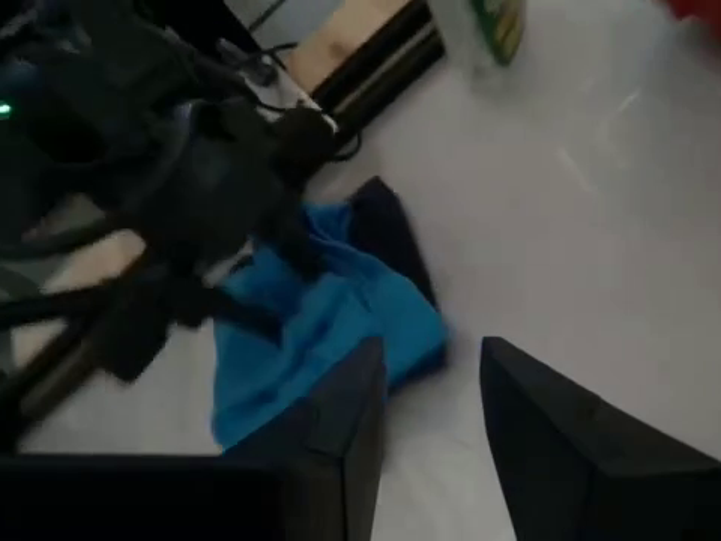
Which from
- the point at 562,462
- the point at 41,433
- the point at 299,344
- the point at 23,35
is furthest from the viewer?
the point at 41,433

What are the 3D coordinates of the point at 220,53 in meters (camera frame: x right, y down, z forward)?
(-0.152, -0.237, 0.538)

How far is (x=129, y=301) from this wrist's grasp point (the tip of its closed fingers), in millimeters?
184

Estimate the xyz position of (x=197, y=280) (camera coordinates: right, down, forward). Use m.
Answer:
(-0.086, 0.005, 0.263)

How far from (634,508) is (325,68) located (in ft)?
1.57

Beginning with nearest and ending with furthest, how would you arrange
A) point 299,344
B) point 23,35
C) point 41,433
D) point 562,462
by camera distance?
point 562,462
point 23,35
point 299,344
point 41,433

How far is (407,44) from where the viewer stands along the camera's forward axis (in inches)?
17.37

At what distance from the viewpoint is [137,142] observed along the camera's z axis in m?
0.23

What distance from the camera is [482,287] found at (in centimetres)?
32.3

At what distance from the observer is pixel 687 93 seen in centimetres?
30.9

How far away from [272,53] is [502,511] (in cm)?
48.6

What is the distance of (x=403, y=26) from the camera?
0.44 m

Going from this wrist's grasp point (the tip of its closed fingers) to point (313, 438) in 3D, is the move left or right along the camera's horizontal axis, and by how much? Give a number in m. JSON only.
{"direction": "left", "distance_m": 0.022}

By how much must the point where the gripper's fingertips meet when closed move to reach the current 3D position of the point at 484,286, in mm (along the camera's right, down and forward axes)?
(67, -8, 215)

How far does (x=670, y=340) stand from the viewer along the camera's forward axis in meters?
0.26

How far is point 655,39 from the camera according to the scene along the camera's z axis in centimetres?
33.6

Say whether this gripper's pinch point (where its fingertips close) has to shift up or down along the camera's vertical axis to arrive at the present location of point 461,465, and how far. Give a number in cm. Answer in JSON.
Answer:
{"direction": "down", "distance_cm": 9.6}

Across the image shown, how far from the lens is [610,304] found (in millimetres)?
280

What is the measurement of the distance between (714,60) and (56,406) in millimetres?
606

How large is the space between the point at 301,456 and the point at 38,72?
0.22 meters

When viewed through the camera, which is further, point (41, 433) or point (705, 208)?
point (41, 433)

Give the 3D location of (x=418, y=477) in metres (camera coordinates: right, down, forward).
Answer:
(0.035, 0.126, 0.294)

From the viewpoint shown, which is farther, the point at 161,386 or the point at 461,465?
the point at 161,386

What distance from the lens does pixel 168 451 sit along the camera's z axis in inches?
15.25

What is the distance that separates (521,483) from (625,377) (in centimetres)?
21.9

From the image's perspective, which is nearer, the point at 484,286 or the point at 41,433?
the point at 484,286

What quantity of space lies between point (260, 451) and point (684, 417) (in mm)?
261
